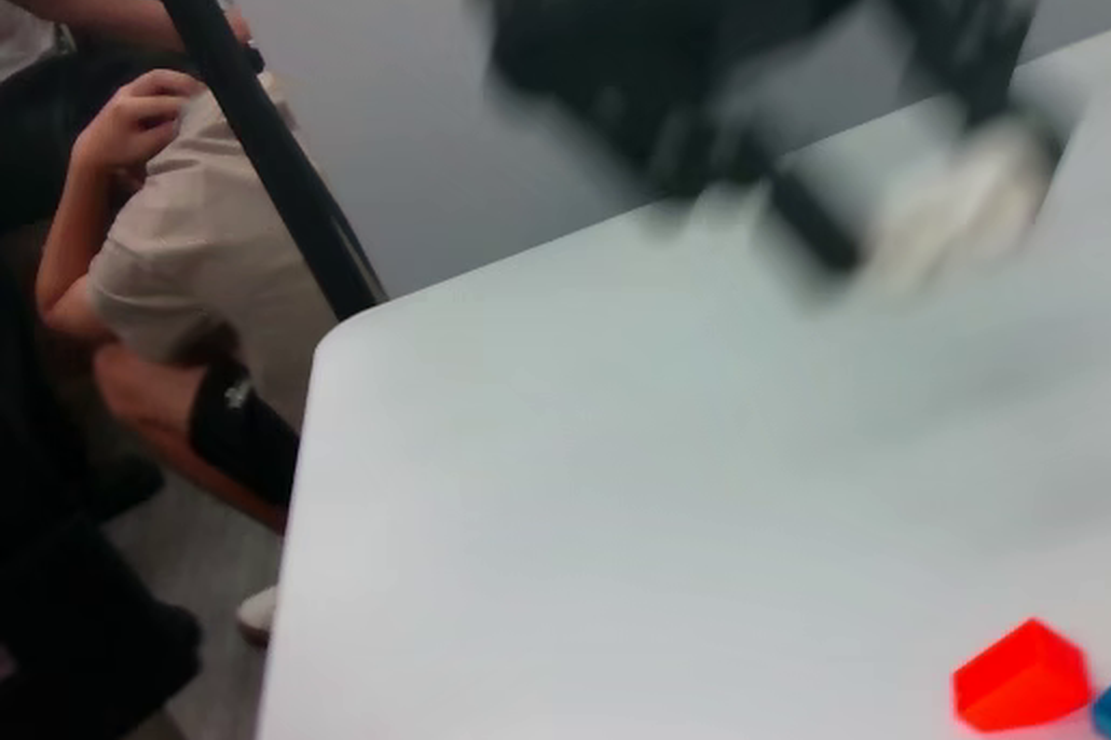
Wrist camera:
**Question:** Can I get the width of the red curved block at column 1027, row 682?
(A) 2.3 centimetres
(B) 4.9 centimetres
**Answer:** A

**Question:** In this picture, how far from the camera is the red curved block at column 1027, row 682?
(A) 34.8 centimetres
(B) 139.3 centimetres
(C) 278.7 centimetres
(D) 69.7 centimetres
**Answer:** A

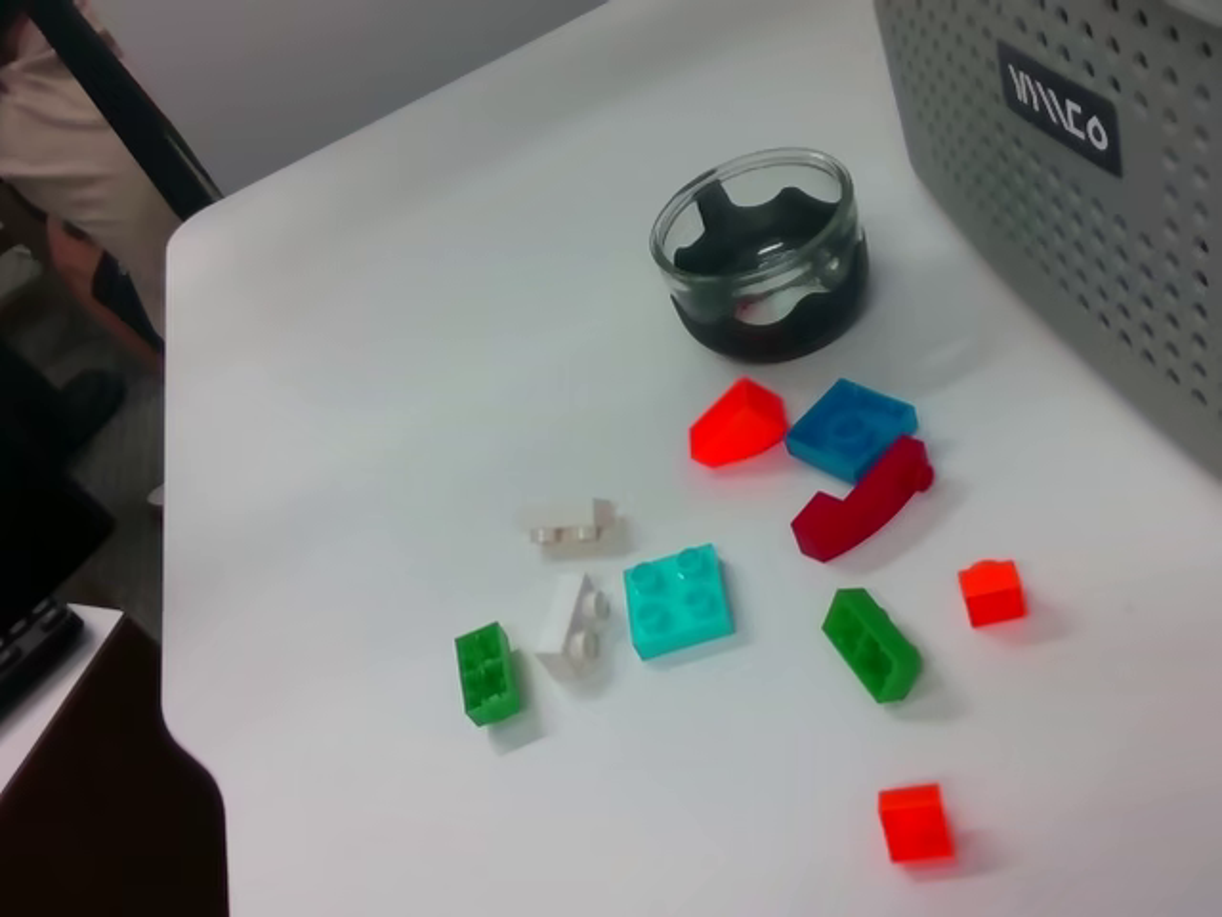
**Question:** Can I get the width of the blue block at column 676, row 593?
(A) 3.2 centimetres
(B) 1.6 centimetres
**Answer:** A

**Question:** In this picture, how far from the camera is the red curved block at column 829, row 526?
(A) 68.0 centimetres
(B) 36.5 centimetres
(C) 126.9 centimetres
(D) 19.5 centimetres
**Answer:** B

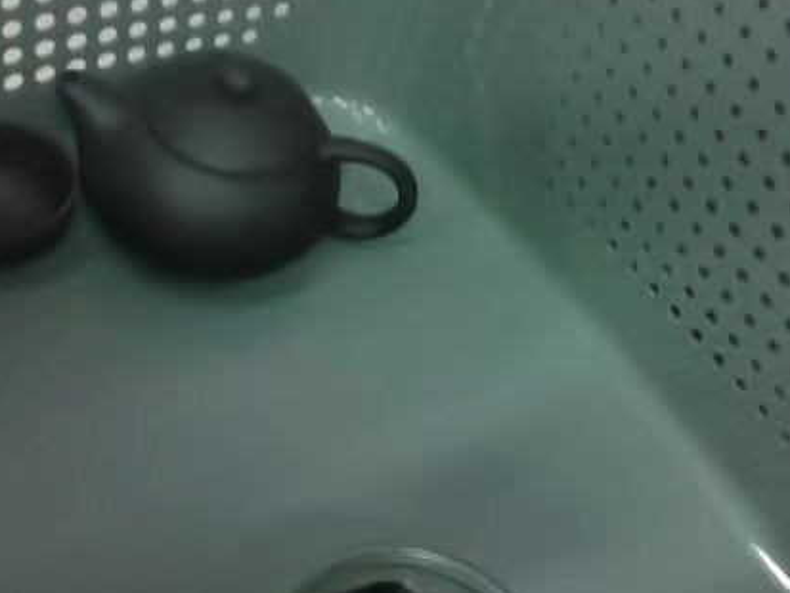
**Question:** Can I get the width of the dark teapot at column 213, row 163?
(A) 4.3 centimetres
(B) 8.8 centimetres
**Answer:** B

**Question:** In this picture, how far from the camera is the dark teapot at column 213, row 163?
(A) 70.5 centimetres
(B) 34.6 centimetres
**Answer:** B

